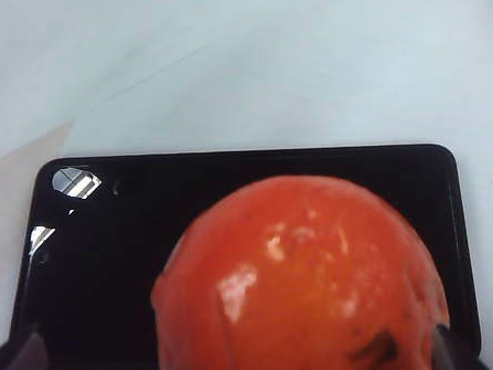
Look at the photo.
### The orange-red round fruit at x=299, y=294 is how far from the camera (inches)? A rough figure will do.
4 in

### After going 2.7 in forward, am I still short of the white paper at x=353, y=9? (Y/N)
Y

